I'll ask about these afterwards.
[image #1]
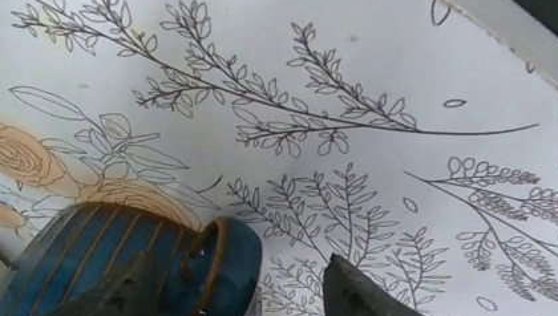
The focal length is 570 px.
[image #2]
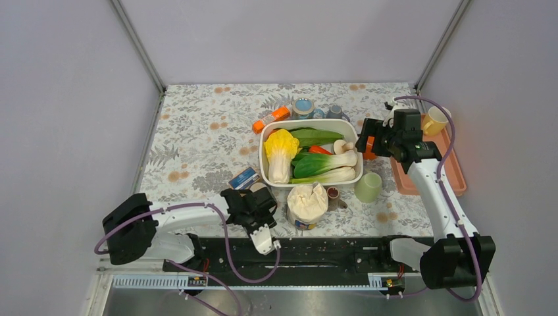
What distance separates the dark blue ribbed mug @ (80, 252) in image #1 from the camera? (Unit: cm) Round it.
16
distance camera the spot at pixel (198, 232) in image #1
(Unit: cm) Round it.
17
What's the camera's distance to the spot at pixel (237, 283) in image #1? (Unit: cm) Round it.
14
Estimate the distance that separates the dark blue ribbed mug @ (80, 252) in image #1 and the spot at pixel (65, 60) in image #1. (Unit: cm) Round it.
5
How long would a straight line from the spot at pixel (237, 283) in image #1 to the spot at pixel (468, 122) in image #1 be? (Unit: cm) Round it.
7
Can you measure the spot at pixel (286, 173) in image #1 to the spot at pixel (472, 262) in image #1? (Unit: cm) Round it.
6
